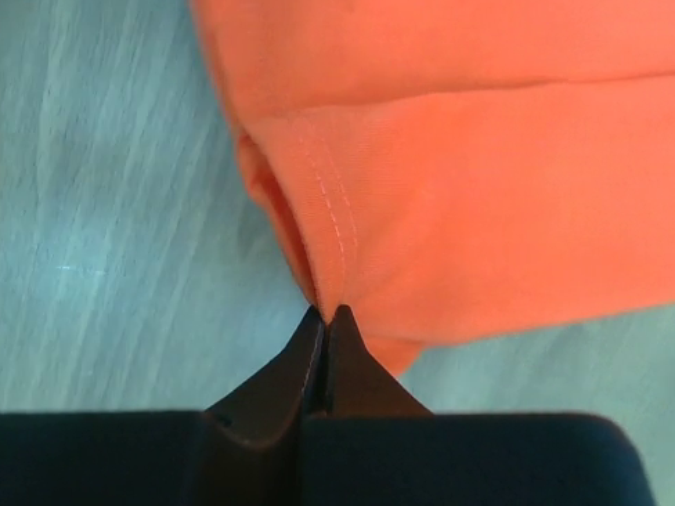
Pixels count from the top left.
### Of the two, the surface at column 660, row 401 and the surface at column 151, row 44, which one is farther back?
The surface at column 660, row 401

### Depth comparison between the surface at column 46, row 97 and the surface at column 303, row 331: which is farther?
The surface at column 46, row 97

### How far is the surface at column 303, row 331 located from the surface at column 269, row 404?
42 millimeters

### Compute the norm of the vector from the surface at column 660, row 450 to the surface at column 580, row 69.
185 millimeters

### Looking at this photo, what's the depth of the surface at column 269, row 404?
83 millimeters

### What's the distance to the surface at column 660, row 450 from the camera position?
257 millimeters

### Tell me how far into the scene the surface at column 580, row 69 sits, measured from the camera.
196 millimeters

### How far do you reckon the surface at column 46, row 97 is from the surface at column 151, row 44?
39 millimeters

